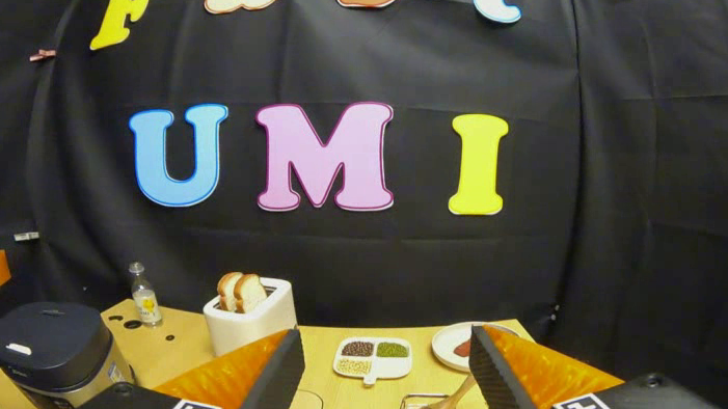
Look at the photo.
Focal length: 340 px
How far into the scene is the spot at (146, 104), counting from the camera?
About 82.7 centimeters
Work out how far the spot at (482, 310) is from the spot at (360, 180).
About 57.6 centimeters
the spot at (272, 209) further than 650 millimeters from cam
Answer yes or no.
Yes
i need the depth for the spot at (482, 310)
About 92.4 centimeters
